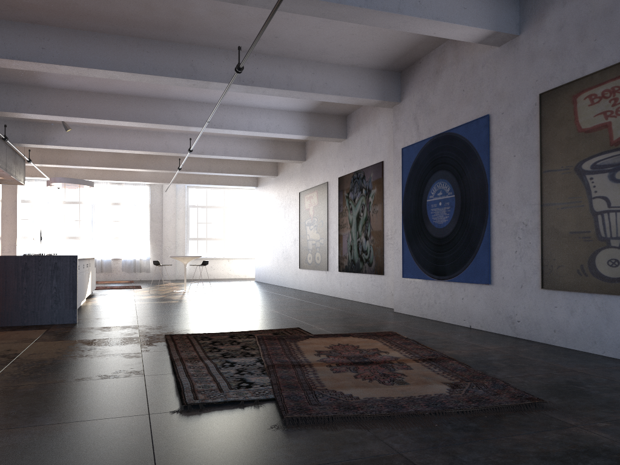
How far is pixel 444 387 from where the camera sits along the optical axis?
3711 mm

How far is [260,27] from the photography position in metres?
7.09

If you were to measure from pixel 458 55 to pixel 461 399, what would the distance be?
5342 mm

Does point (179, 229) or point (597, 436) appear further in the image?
point (179, 229)

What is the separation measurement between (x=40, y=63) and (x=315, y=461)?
676cm

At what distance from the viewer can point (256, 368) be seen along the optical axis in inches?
174

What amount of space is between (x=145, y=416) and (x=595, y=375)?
335 centimetres

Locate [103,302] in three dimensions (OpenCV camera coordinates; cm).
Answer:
(-469, 119, 1098)

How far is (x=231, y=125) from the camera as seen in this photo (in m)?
10.7

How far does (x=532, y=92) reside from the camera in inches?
234

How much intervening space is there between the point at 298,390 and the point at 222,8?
4.98m

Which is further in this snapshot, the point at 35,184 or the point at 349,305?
the point at 35,184

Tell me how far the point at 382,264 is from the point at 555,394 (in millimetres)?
6363

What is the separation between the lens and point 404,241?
869 cm

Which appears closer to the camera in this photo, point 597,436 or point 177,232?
point 597,436

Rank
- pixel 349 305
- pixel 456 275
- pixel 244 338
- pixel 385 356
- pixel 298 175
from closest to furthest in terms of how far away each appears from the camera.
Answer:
pixel 385 356 → pixel 244 338 → pixel 456 275 → pixel 349 305 → pixel 298 175

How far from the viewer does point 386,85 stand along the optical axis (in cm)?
876

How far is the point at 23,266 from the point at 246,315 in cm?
320

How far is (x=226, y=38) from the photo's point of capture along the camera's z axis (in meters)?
7.44

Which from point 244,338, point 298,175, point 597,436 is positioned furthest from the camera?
point 298,175

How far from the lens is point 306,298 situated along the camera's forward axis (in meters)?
11.9

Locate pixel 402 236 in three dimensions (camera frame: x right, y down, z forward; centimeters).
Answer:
(114, -13, 873)

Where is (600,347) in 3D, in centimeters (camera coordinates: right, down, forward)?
(253, 97, 507)
